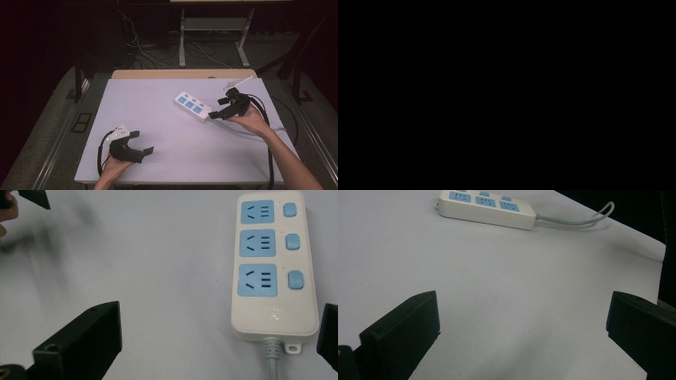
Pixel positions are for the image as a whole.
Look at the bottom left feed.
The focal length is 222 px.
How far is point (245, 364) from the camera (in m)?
0.197
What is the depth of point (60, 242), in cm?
33.0
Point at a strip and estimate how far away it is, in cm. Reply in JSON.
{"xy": [273, 263], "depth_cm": 20.4}
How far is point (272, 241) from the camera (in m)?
0.215
